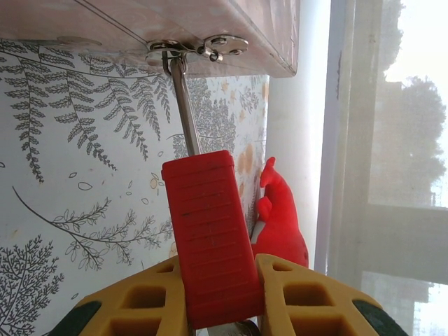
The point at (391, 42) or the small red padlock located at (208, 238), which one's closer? The small red padlock located at (208, 238) is closer.
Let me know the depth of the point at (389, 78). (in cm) Depth: 55.5 centimetres.
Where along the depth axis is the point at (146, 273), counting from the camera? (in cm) 7.7 centimetres from the camera.
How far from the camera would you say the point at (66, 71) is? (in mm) Maybe 121 millimetres.
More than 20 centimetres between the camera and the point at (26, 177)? no
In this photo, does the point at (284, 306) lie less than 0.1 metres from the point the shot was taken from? yes
